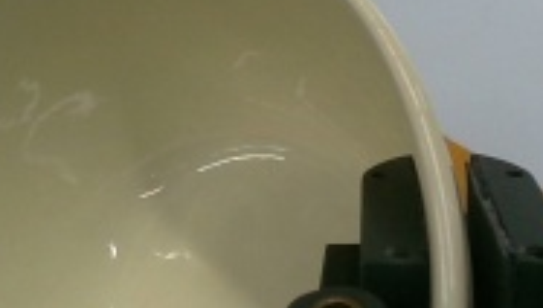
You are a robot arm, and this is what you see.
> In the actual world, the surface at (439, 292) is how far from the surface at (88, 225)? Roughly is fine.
4 inches
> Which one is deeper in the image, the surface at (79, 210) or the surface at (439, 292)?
the surface at (79, 210)
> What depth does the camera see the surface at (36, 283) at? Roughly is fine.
6 inches
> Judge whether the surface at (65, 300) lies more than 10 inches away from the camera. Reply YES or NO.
NO
